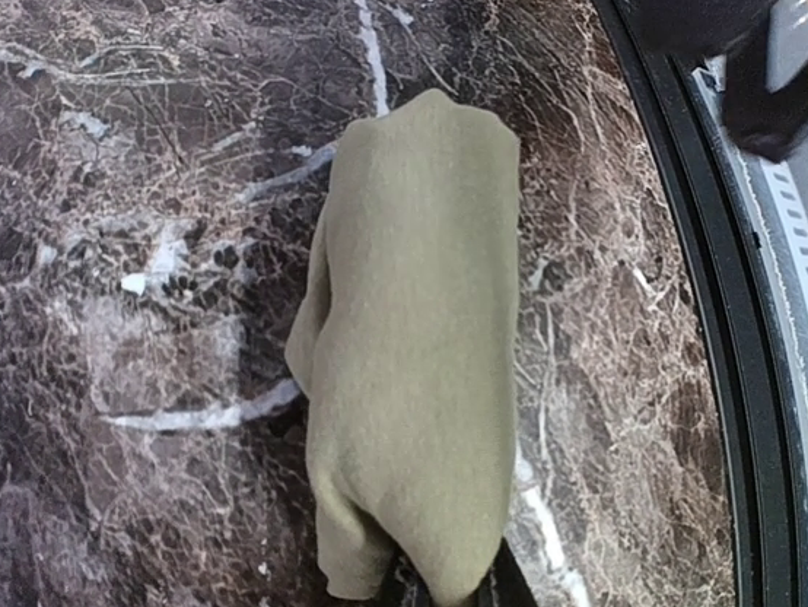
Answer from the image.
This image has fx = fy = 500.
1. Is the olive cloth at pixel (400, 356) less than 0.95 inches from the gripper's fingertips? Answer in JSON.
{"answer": false}
